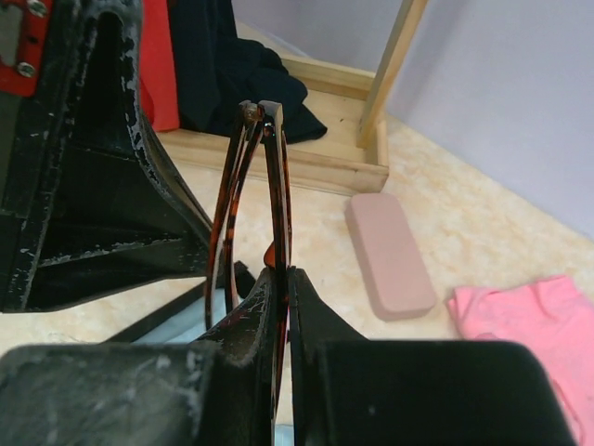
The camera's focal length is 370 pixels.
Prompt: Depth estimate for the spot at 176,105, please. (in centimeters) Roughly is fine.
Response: Approximately 40 centimeters.

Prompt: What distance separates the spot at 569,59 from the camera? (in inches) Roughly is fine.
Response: Depth: 17 inches.

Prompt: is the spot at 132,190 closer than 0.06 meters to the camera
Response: no

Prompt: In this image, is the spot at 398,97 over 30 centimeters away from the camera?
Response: yes

